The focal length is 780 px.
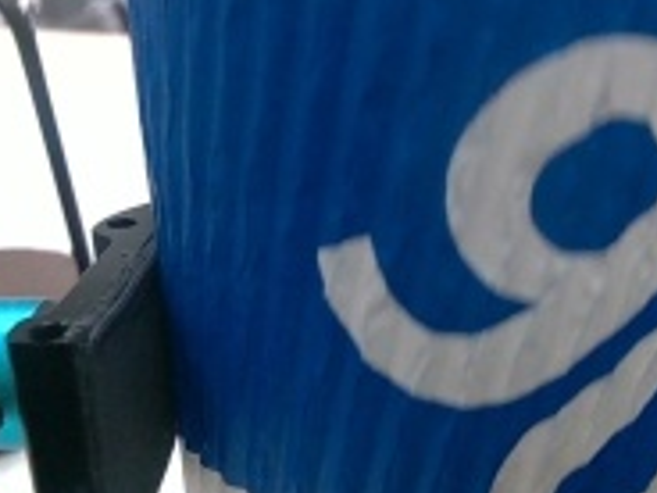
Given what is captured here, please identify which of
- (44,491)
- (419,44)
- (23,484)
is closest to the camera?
(419,44)

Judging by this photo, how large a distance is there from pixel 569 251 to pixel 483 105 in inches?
0.57

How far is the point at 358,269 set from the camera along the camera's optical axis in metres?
0.065

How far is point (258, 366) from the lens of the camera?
75 millimetres

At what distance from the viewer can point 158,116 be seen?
0.251ft

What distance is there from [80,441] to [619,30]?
0.197 ft

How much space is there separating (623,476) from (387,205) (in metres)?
0.036

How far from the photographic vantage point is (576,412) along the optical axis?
0.068m

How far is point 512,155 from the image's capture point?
0.060m

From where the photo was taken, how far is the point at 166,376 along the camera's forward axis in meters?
0.089

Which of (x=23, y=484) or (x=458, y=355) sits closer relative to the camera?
(x=458, y=355)

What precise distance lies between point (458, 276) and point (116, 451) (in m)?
0.039

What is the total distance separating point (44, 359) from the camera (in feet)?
0.240

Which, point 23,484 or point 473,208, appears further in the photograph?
point 23,484

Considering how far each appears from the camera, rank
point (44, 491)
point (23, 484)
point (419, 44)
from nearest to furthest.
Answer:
1. point (419, 44)
2. point (44, 491)
3. point (23, 484)

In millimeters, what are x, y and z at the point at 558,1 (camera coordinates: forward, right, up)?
(55, 17, 18)

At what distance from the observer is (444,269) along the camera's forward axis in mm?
63

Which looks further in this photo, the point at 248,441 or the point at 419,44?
the point at 248,441

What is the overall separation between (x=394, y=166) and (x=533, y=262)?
0.55 inches

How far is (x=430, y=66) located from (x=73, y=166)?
1.275 feet

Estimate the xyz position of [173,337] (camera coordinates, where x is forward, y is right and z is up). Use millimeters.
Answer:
(87, -17, -10)

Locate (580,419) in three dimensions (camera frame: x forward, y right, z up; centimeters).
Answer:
(6.9, 2.3, -1.6)

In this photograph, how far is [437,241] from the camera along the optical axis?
0.206 feet
